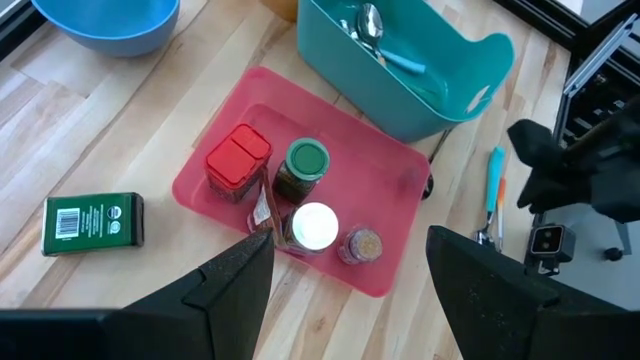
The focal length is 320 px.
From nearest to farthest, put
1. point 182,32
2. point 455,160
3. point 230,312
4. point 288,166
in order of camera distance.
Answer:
point 230,312
point 288,166
point 182,32
point 455,160

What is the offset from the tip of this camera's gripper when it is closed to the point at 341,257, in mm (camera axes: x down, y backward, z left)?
(72, -289, -13)

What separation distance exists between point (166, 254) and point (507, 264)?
0.37 metres

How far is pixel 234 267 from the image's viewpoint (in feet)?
0.25

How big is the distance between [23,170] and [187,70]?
0.701 ft

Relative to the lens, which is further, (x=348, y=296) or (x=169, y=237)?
(x=348, y=296)

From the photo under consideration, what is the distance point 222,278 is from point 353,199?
37.3 centimetres

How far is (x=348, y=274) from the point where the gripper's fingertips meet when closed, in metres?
0.31

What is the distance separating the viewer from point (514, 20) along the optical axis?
0.63m

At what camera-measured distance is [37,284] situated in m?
0.33

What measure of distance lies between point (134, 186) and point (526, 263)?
0.55 m

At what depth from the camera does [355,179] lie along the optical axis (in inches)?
17.55

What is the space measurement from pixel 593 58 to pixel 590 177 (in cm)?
39.6

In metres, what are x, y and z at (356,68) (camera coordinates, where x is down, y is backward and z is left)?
(-0.139, -0.391, -0.041)

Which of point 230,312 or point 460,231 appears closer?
point 230,312

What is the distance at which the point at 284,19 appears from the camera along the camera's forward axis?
484mm

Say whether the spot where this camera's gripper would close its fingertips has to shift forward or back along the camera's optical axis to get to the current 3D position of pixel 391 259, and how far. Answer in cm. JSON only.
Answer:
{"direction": "forward", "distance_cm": 26.7}

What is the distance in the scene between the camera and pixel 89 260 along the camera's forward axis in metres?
0.34

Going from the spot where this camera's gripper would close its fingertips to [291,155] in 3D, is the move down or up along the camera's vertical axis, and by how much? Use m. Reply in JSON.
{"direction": "up", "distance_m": 0.046}

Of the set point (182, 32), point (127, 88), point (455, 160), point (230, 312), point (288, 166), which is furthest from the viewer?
point (455, 160)

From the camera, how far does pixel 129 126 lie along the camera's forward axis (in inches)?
15.27

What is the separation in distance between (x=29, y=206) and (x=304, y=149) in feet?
0.98

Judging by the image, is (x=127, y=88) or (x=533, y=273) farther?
(x=127, y=88)

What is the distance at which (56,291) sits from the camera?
0.33 meters

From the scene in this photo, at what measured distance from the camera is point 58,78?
1.251ft

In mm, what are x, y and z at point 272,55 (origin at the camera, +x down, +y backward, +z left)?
(-183, -464, 72)

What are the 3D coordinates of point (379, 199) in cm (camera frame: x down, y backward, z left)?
(2.2, -44.7, -7.8)
